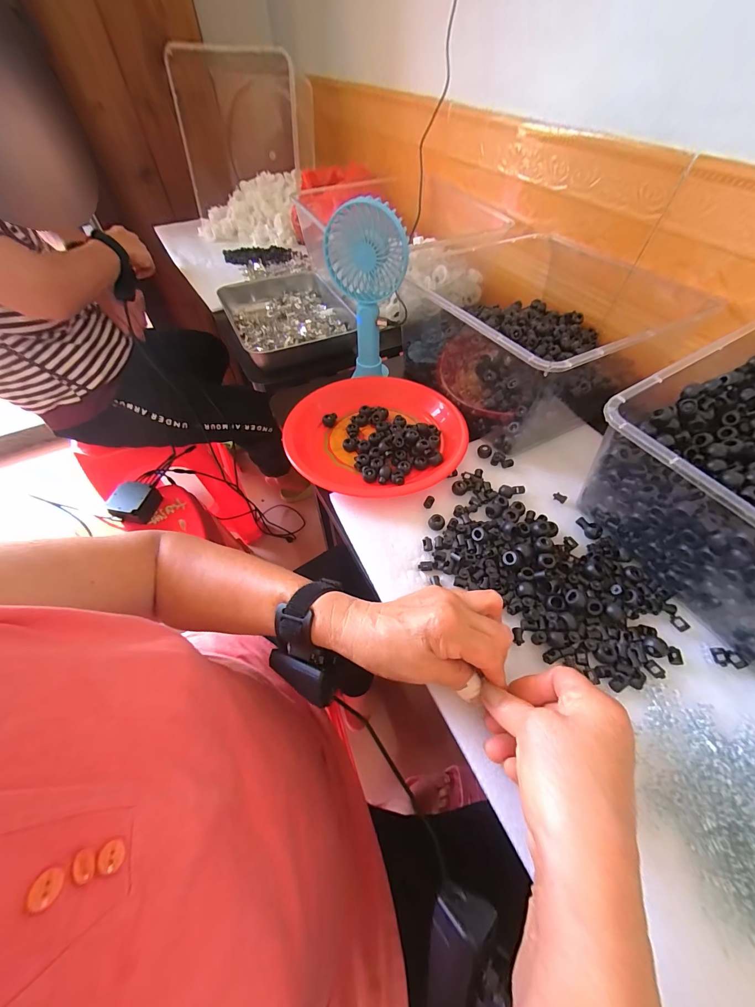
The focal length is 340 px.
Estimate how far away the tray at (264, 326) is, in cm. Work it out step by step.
Opposite edges: (226, 344), (342, 300)
True span ≈ 22.9 cm
Span in pixels = √((342 - 226)² + (344 - 300)²) = 124 px
Distance = focal length × true span / span in pixels = 340 × 22.9 / 124 = 62.8 cm
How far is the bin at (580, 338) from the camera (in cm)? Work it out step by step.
Opposite edges: (403, 300), (719, 302)
True span ≈ 47.7 cm
Span in pixels = √((719 - 403)² + (302 - 300)²) = 316 px
Distance = focal length × true span / span in pixels = 340 × 47.7 / 316 = 51.3 cm
